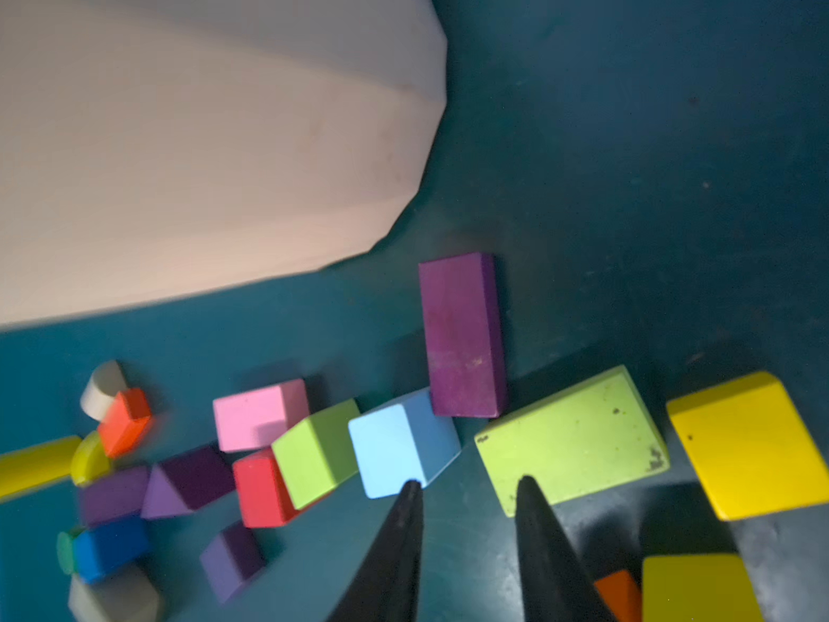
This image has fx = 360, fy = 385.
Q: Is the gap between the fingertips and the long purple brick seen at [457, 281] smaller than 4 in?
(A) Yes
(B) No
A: (A) Yes
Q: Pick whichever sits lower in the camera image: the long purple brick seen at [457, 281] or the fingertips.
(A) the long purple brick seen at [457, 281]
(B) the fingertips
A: (B) the fingertips
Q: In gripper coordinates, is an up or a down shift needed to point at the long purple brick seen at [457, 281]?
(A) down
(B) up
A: (B) up
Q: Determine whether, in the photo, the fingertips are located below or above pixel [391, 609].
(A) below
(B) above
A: (B) above
